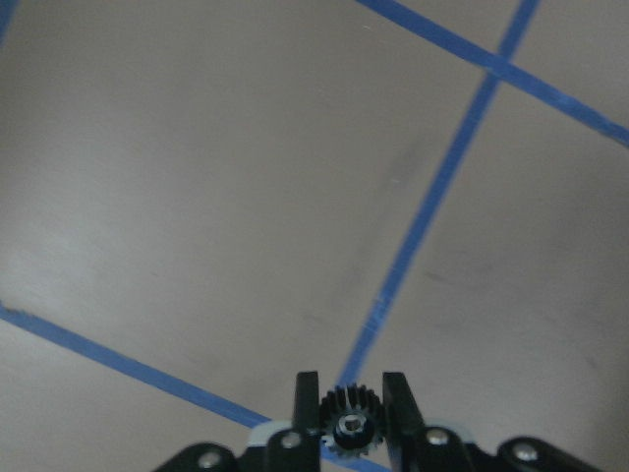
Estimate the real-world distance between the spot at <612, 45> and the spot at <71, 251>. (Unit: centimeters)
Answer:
30.7 cm
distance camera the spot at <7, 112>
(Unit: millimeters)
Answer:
230 mm
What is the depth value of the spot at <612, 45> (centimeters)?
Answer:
24.2 cm
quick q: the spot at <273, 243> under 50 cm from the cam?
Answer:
yes
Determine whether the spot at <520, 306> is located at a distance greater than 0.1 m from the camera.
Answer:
yes
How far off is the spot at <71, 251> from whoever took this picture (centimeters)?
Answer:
24.0 cm
